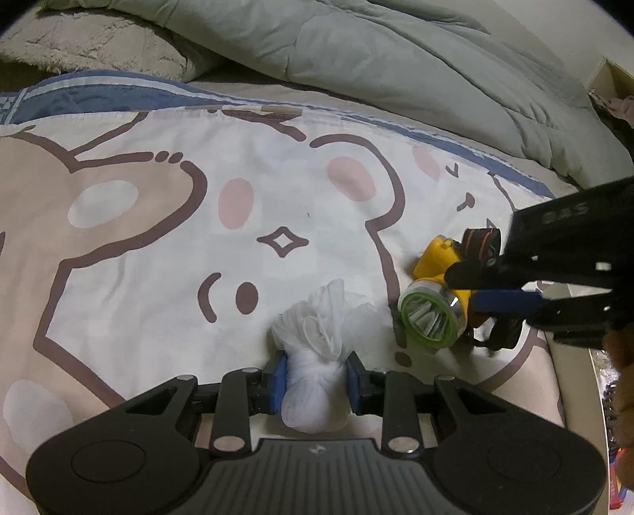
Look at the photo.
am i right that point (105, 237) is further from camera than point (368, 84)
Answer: no
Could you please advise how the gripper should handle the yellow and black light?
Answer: Grip it gently around its body and avoid pressing on the clear front lens.
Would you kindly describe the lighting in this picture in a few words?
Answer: Dim, soft indoor light
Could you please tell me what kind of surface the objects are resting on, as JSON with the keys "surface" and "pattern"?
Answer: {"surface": "fabric bedding", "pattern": "cartoon animals"}
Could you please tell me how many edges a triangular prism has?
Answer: A triangular prism has nine edges.
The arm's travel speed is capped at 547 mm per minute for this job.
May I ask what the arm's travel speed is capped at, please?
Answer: The arm's travel speed is capped at 547 mm per minute.
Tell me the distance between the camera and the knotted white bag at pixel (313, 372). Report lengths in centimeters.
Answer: 13.1
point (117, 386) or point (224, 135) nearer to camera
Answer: point (117, 386)
